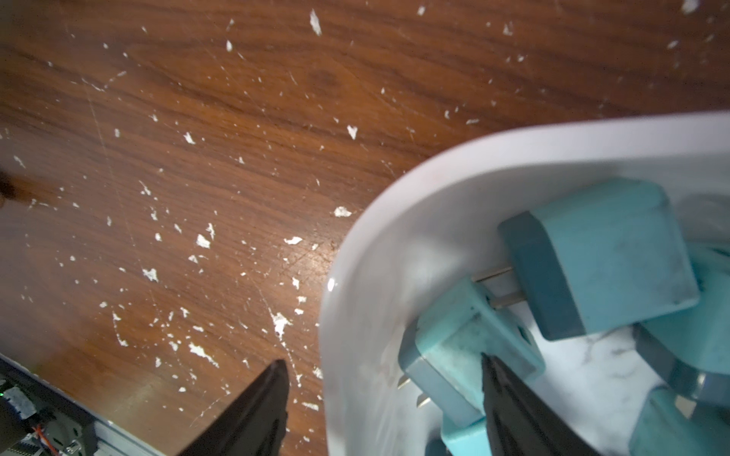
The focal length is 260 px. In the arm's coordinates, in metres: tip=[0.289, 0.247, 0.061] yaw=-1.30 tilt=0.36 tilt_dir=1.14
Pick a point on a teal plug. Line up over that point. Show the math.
Teal plug: pixel (597, 249)
Where the gripper would land: (394, 310)
Error right in the image ≈ 0.069 m
Error up in the image ≈ 0.047 m
Image right, in the arm's axes = (cos(yaw), sin(yaw)) = (cos(-1.30), sin(-1.30)) = (0.267, -0.964)
Image up, in the arm's axes = (-sin(yaw), cos(yaw)) = (0.964, 0.267)
Move = error right × image right + error up × image up = 0.069 × (0.267, -0.964) + 0.047 × (0.964, 0.267) = (0.064, -0.054) m
New position = tip + move = (0.289, 0.247) + (0.064, -0.054) = (0.353, 0.193) m
Length of the move = √(0.064² + (-0.054)²) = 0.084 m
Lined up to begin with (within 0.02 m)? 0.084 ≥ 0.02, so no
